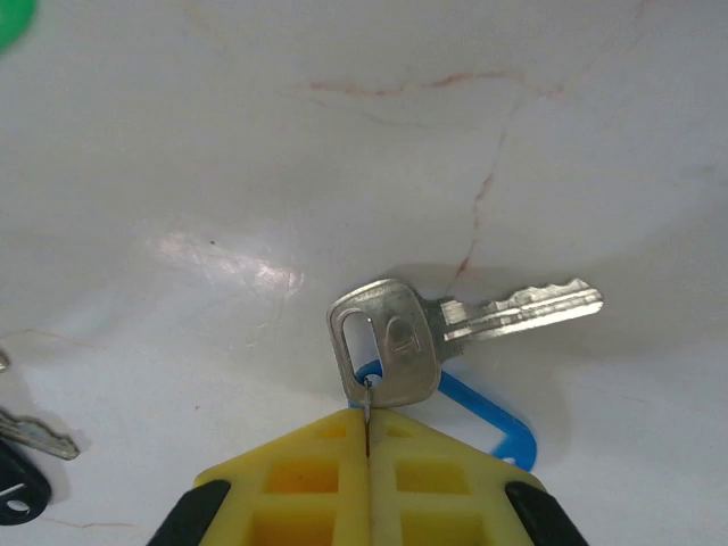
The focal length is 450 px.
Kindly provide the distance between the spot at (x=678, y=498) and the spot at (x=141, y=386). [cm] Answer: 13.2 cm.
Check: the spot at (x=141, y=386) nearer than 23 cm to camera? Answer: Yes.
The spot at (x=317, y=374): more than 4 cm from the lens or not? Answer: Yes.
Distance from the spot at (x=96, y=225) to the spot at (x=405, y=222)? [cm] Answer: 6.5 cm.
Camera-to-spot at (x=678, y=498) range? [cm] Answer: 10.5 cm.
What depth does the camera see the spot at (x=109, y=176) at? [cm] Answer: 8.9 cm.
